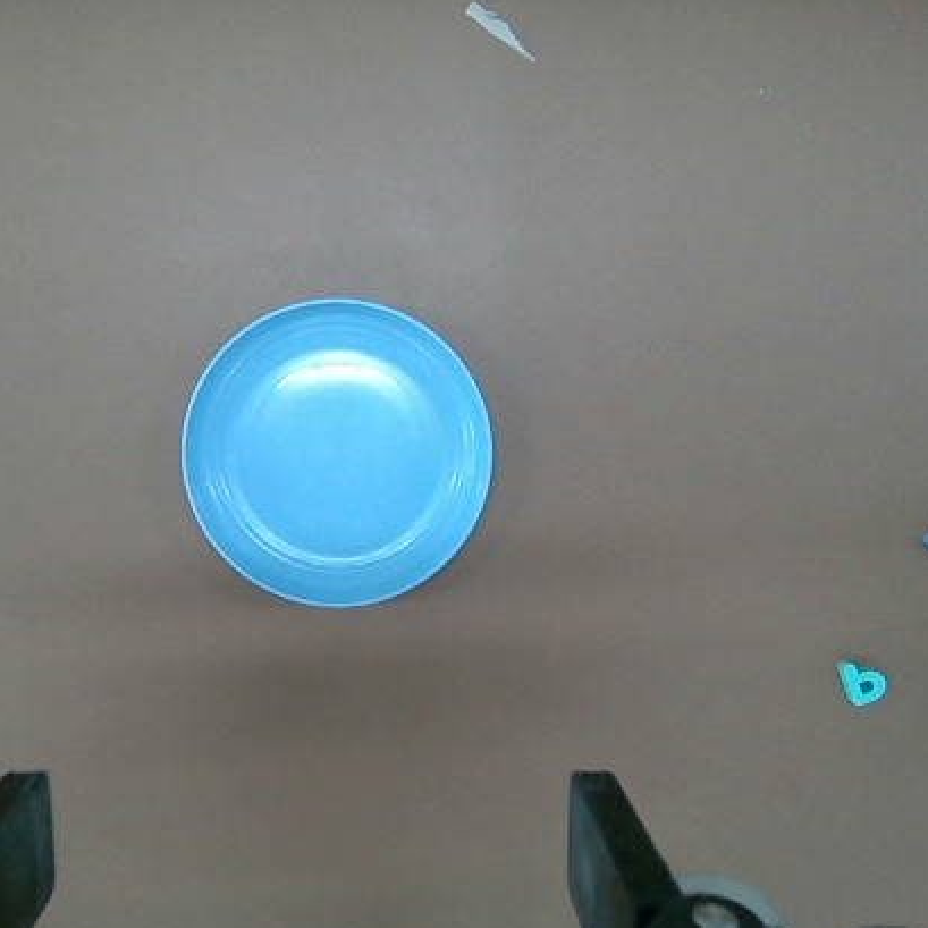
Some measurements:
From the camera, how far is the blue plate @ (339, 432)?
57.5 cm

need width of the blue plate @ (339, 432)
19.6 cm

